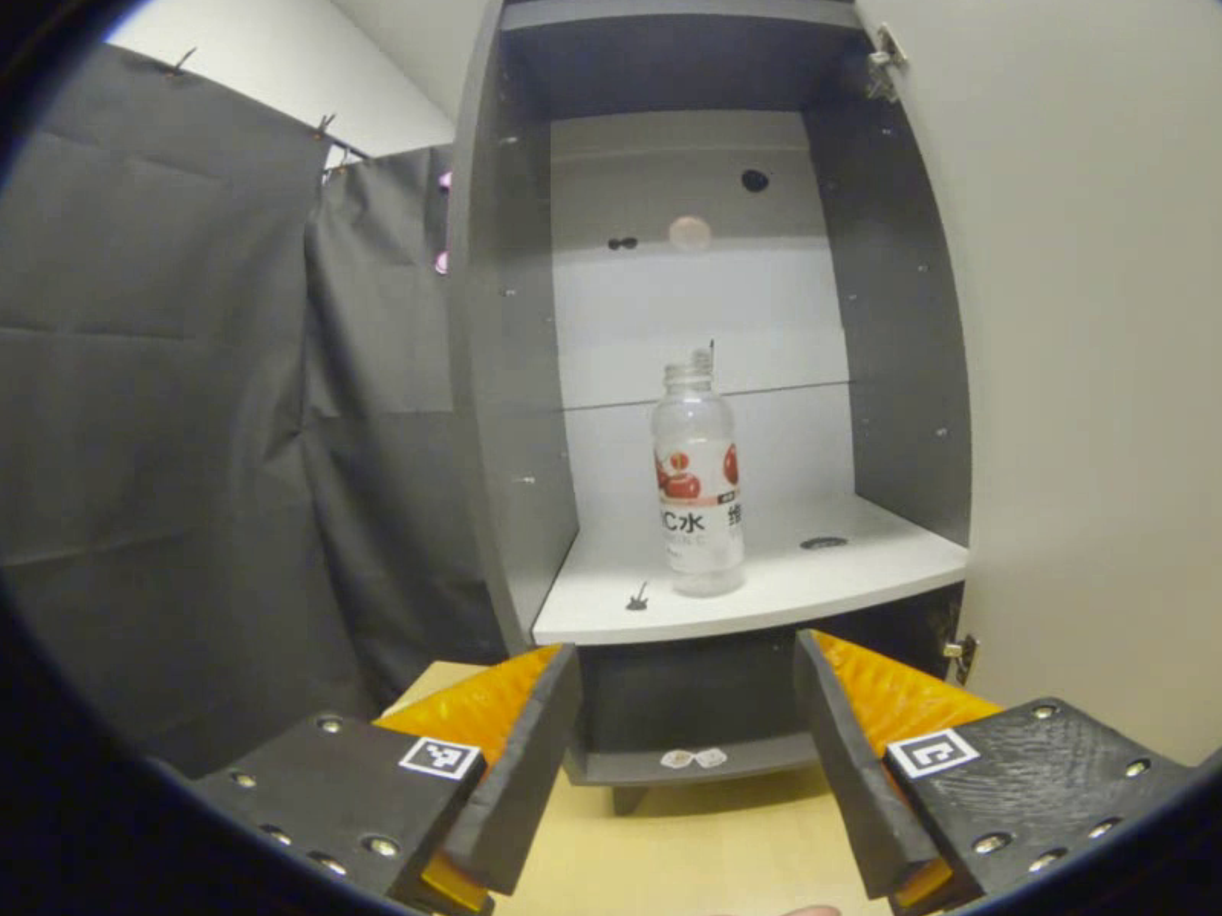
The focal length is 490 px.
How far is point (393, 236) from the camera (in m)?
1.024
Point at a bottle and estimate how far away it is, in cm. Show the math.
Pixel: (696, 461)
Edges: (658, 477), (737, 469)
Size in pixels = √((737 - 658)² + (477 - 469)²) = 79 px
Actual size ≈ 6.1 cm
Distance = focal length · actual size / size in pixels = 490 · 6.1 / 79 = 37.8 cm
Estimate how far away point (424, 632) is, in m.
0.864
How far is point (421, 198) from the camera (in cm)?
109.0
